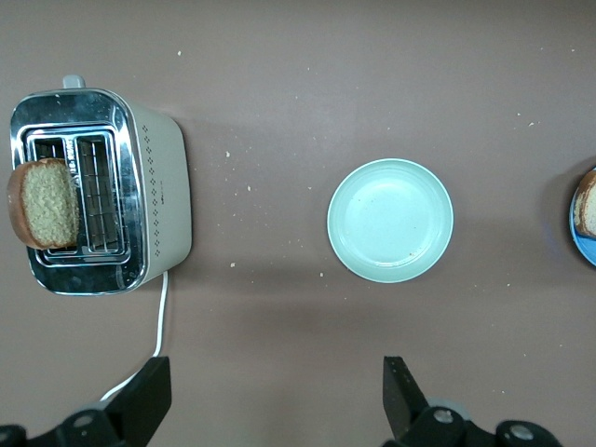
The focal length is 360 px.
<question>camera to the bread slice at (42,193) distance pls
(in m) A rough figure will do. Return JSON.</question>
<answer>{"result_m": 0.41}</answer>
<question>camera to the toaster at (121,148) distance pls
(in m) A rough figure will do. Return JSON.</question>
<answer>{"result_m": 0.42}</answer>
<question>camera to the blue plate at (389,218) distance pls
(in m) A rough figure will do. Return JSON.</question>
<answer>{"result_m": 0.59}</answer>
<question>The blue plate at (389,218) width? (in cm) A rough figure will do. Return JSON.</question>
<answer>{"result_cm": 20}</answer>
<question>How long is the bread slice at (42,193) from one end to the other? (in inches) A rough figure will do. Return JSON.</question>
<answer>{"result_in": 4}</answer>
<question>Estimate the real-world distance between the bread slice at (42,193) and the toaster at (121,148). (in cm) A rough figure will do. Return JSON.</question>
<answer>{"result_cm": 10}</answer>
